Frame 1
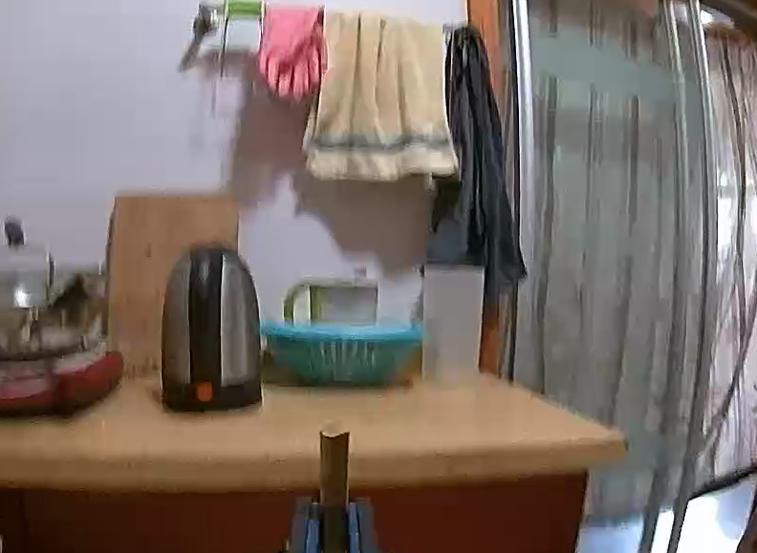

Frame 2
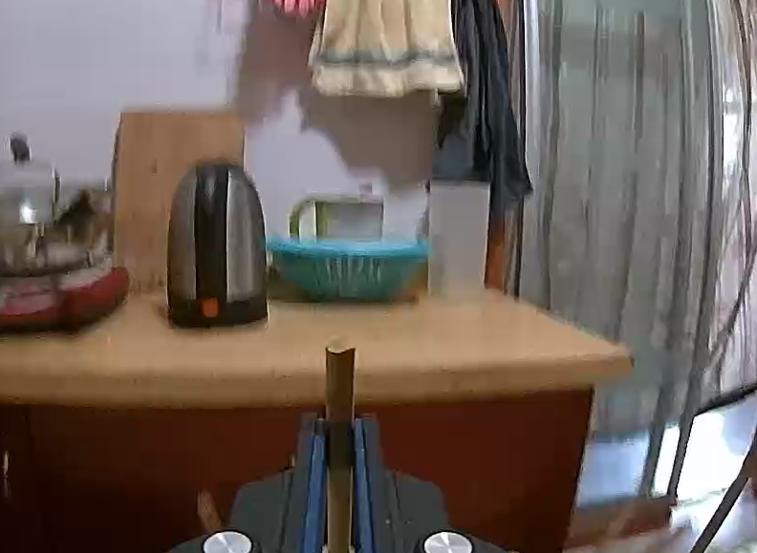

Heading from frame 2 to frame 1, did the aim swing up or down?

up

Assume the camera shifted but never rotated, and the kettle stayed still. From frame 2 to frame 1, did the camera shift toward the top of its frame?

yes

